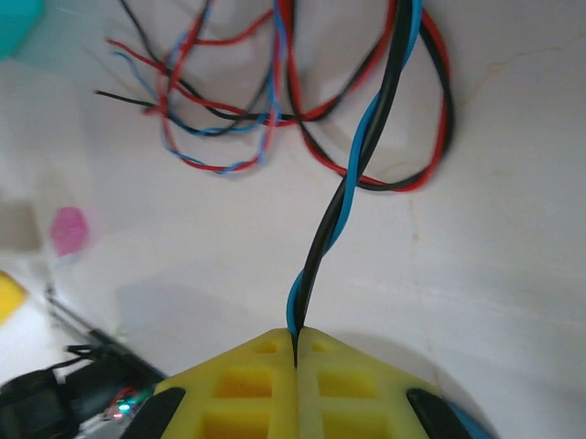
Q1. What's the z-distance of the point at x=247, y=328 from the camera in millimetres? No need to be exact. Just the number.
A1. 275

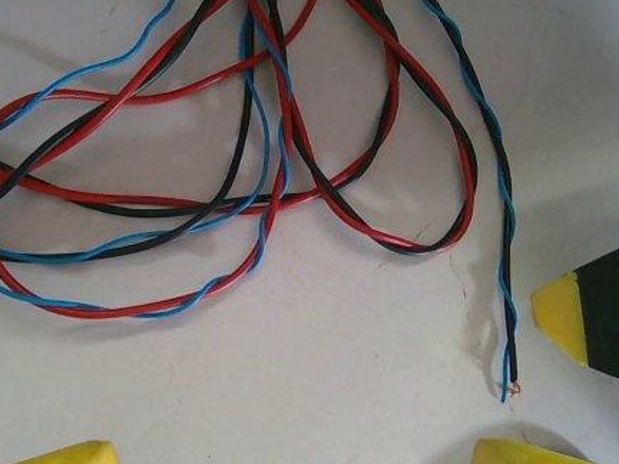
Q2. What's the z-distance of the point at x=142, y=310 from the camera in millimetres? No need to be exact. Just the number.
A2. 197

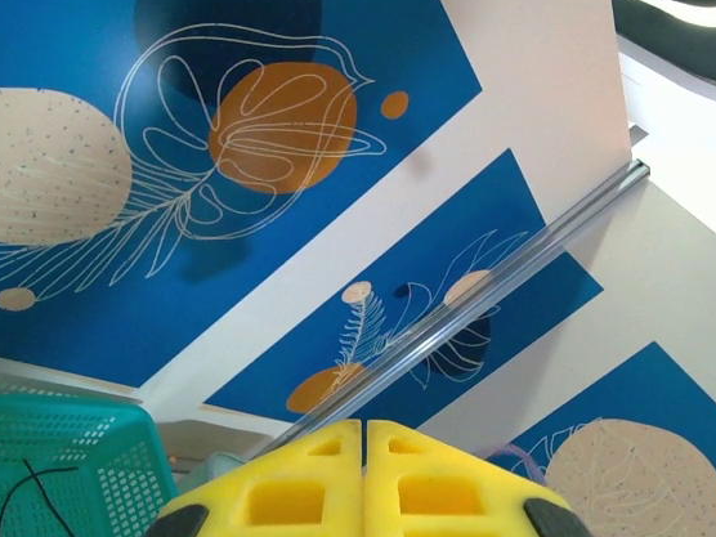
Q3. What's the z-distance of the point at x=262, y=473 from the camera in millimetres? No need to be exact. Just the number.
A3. 74

